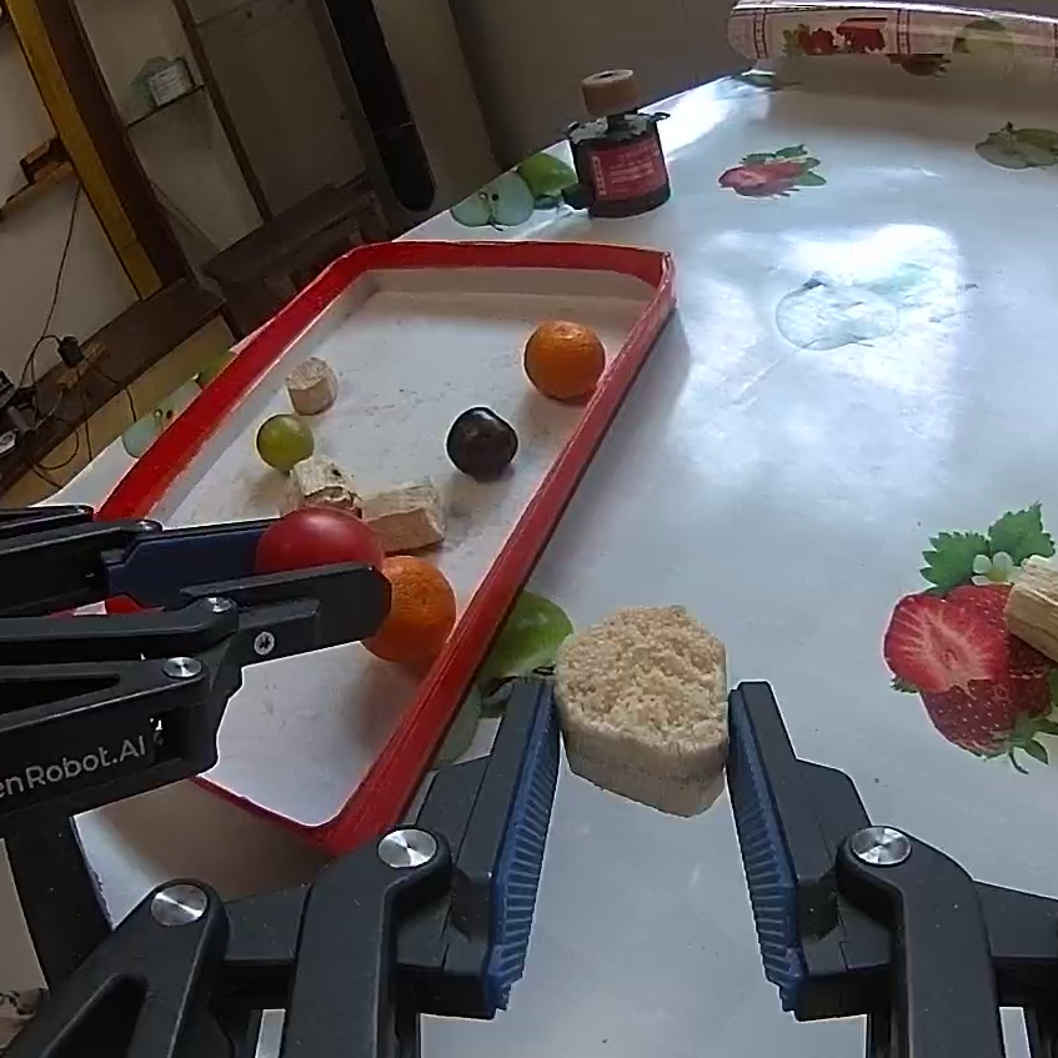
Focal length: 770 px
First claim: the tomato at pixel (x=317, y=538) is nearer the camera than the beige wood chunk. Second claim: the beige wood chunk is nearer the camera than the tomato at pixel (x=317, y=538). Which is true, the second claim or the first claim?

the second claim

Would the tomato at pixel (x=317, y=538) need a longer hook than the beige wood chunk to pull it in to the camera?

yes

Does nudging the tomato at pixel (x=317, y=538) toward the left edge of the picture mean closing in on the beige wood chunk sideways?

no

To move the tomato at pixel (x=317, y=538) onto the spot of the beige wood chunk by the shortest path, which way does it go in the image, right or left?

right

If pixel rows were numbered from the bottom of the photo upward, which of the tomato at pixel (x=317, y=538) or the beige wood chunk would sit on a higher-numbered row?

the tomato

